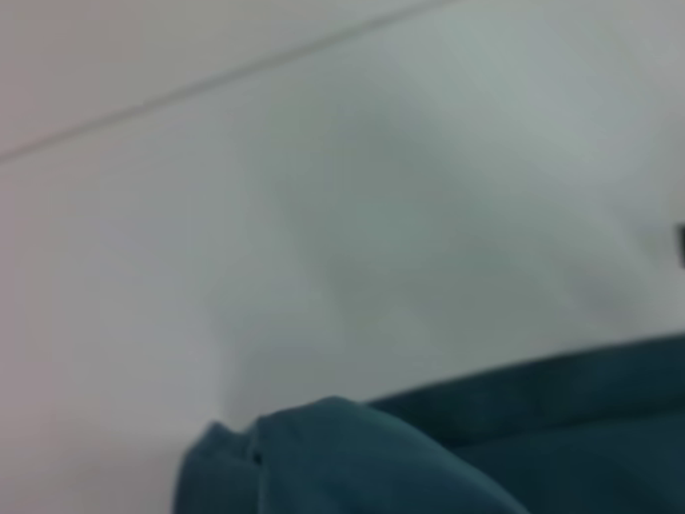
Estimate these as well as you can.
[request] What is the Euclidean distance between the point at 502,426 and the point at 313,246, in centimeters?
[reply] Roughly 14.2 cm
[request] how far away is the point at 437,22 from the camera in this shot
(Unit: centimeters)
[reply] Roughly 55.9 cm
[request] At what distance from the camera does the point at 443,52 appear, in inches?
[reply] Roughly 21.6 in
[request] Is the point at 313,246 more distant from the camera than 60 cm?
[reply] No
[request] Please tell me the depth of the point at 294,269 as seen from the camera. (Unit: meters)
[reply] Roughly 0.450 m
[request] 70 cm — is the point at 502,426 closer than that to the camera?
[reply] Yes
